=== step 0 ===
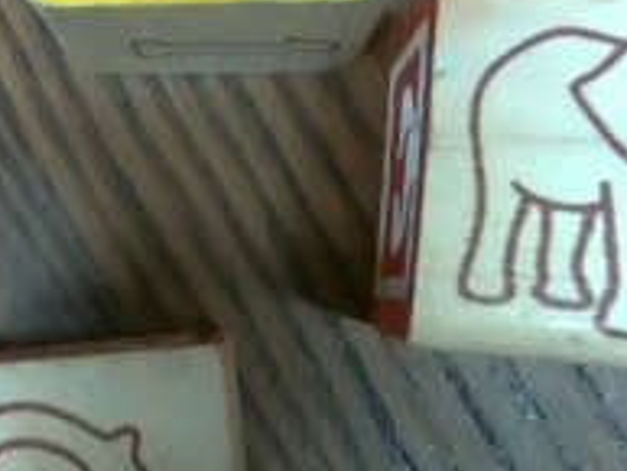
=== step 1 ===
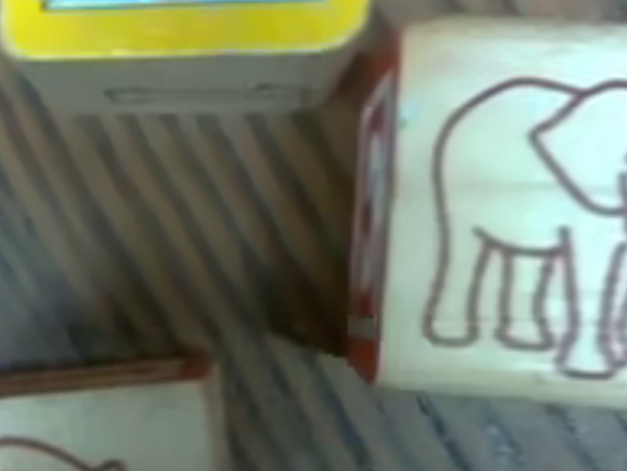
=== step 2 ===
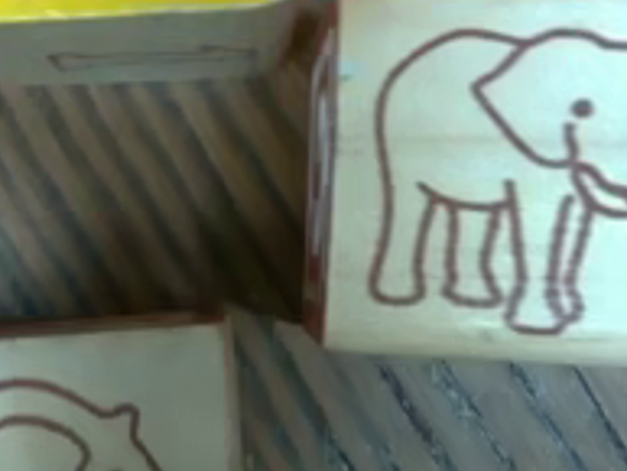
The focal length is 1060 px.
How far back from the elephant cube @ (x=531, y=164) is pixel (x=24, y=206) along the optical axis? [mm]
Around 27 mm, I think.

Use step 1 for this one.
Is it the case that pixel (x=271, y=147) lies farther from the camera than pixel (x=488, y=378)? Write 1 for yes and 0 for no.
1

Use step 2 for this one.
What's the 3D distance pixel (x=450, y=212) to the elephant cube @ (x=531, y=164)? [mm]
Close to 7 mm.

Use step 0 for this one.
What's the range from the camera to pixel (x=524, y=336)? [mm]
Pixel (x=524, y=336) sits about 82 mm away.

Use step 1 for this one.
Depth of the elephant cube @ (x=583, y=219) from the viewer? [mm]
Close to 84 mm.

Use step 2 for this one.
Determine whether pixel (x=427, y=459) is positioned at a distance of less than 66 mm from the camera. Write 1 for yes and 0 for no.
0

